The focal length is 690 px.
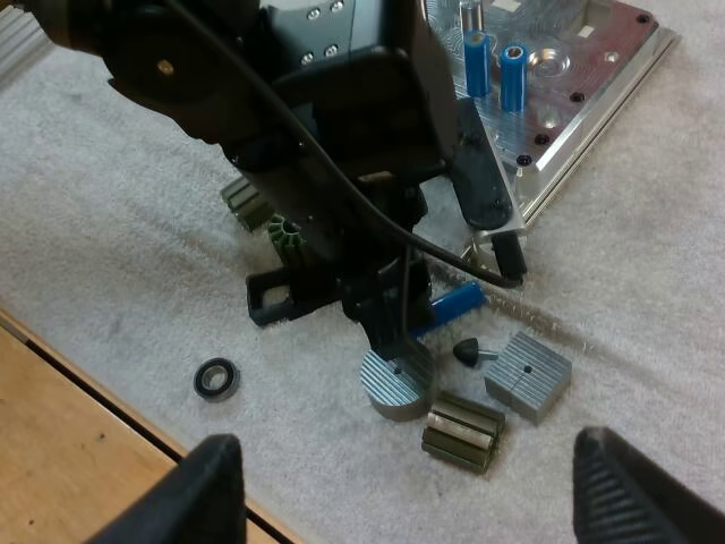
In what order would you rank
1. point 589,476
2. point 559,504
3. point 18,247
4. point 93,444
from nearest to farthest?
point 589,476 → point 559,504 → point 93,444 → point 18,247

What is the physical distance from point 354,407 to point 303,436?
1.54 inches

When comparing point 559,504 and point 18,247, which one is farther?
point 18,247

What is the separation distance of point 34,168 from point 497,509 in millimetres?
511

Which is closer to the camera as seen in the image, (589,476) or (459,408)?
(589,476)

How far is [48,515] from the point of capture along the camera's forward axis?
1.528 ft

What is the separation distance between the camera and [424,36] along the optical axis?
26.9cm

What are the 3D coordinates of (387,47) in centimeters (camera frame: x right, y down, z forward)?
(0.6, -8.5, 25.1)

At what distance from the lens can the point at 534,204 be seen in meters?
0.51

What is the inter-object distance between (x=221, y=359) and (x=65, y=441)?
0.12 meters

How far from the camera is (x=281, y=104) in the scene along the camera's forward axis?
26.9 cm

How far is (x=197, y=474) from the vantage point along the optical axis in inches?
3.77

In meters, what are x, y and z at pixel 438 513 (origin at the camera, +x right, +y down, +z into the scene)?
(0.041, 0.141, 0.423)

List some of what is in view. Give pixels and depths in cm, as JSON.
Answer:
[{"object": "grey block", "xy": [527, 374], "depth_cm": 43.4}, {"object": "round ribbed metal disc", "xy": [397, 383], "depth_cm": 44.0}, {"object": "loose blue cylinder", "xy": [453, 304], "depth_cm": 47.9}]

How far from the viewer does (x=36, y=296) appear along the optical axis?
0.57 meters

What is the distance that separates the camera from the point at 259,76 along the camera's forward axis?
265 mm

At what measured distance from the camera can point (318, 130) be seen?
0.950 ft

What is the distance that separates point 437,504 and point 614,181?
0.28 metres
